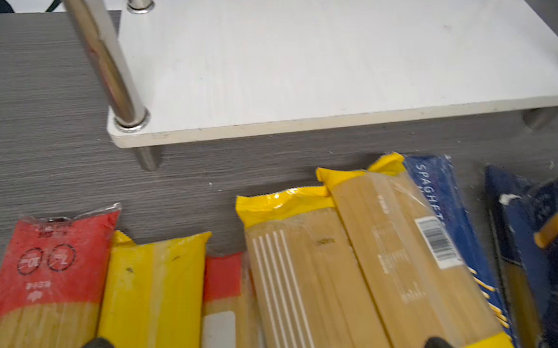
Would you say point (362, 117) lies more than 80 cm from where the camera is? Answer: No.
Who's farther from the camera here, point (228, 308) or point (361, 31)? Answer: Point (361, 31).
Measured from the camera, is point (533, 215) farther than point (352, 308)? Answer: Yes.
